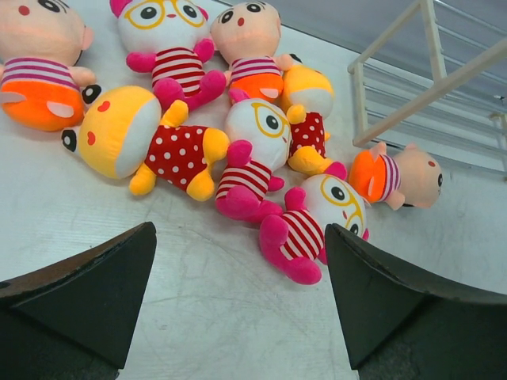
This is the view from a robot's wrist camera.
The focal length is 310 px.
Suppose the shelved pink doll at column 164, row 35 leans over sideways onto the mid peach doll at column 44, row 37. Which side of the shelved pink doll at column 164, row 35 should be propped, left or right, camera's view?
left

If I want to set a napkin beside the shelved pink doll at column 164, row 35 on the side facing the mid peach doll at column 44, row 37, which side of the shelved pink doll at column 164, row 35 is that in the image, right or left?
left

